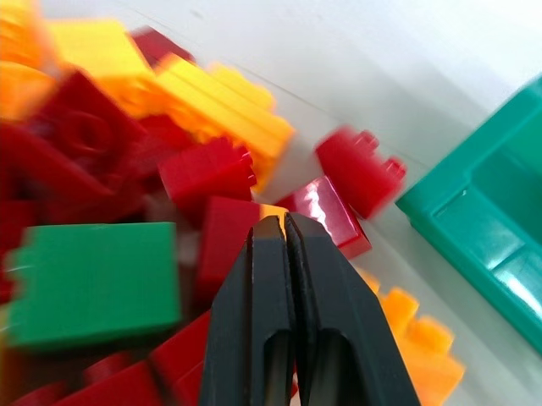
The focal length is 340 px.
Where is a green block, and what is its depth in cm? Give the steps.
Location: (100, 282)
Opposite edges: (90, 224), (95, 343)
Apparent size = √((95 - 90)² + (343 - 224)²) = 119 px
Actual size ≈ 3.5 cm
Depth = focal length · actual size / apparent size = 340 · 3.5 / 119 = 10.0 cm
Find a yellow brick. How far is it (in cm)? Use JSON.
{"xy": [113, 54], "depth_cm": 13.7}
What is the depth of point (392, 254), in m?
0.152
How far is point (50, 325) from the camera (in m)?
0.086
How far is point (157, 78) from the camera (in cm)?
14.0
